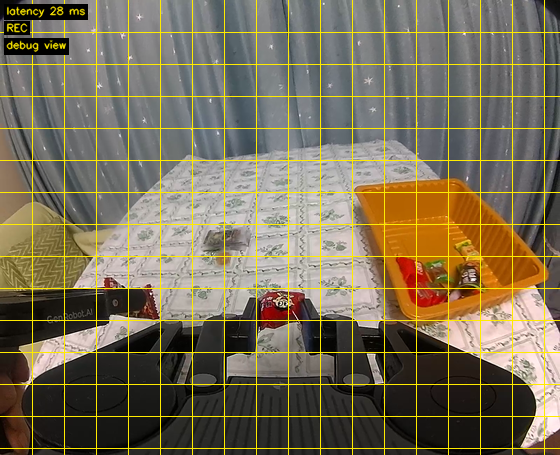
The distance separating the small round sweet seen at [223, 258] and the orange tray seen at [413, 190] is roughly 0.344 meters.
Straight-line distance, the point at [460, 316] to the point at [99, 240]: 1.346 meters.
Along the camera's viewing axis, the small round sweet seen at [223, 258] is 0.423 meters out.
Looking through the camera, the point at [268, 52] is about 0.657 meters away.
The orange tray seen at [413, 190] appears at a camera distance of 0.408 meters.
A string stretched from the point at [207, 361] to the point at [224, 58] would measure 0.958 meters.
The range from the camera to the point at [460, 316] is 0.254 meters.
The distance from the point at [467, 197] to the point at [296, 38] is 0.678 meters.
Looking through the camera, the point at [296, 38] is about 0.640 meters away.
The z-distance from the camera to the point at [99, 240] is 1.050 meters.
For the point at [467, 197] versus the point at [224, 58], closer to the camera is the point at [467, 197].
